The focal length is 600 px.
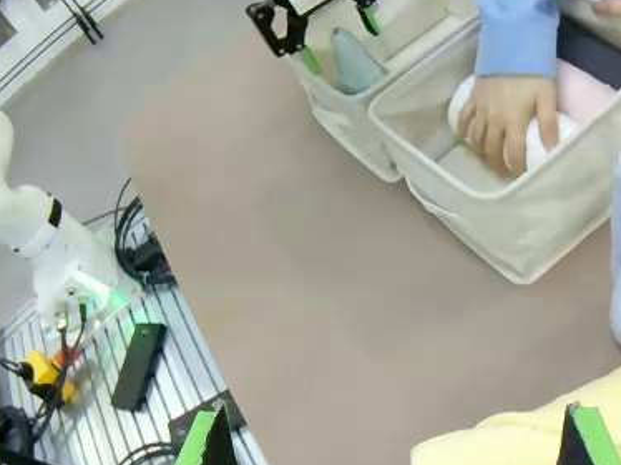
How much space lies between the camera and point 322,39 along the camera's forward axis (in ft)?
2.655

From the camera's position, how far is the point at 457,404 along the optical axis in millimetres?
540

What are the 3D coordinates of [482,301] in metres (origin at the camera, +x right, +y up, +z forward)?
(0.173, -0.070, 0.589)

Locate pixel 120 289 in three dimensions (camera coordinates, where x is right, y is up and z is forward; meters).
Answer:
(-0.348, -0.101, 1.059)

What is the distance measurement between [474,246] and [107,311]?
0.706 metres

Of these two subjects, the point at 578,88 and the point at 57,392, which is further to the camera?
the point at 57,392

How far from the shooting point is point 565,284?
21.89 inches

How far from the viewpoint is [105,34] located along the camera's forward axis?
12.338 ft

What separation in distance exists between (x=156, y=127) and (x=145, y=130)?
29mm

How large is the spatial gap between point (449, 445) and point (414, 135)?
14.45 inches

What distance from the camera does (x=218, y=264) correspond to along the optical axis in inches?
31.02

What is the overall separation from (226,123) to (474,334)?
571mm

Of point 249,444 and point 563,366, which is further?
point 249,444

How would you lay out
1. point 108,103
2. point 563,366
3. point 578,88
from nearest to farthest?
point 563,366 → point 578,88 → point 108,103

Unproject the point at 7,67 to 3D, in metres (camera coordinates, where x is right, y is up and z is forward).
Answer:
(-2.204, 1.187, 3.865)

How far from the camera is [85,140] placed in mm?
2986

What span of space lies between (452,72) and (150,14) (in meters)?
3.407

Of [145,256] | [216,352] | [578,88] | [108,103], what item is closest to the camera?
[578,88]

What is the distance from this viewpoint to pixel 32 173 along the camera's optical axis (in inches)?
121.60

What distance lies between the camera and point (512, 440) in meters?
0.420

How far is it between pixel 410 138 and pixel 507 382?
0.301m

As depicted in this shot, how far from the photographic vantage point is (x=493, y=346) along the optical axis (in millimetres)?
555

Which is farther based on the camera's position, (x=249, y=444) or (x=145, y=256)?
(x=145, y=256)
